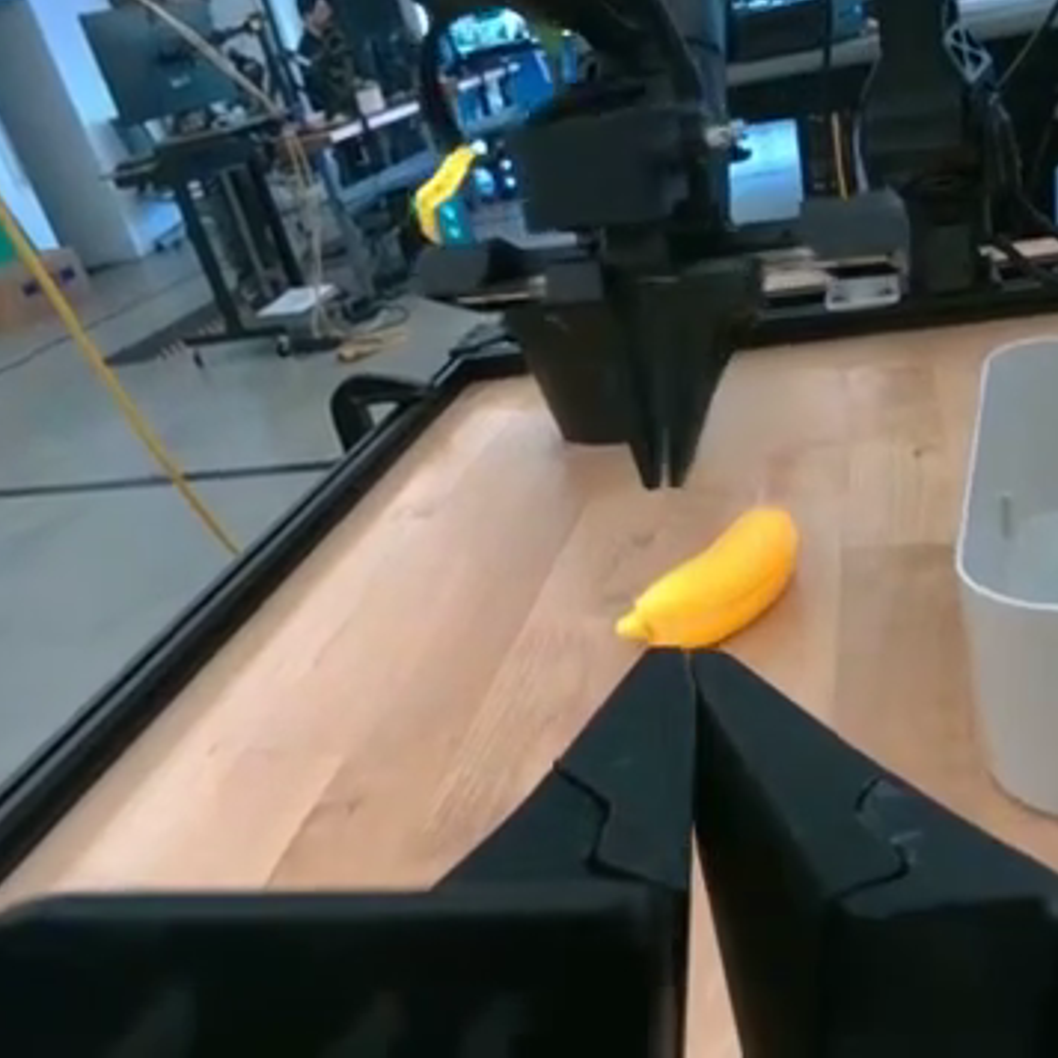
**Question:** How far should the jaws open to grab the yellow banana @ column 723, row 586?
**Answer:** About 1.3 in, judging by the image.

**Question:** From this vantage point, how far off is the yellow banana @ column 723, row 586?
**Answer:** The depth is 15.2 in.

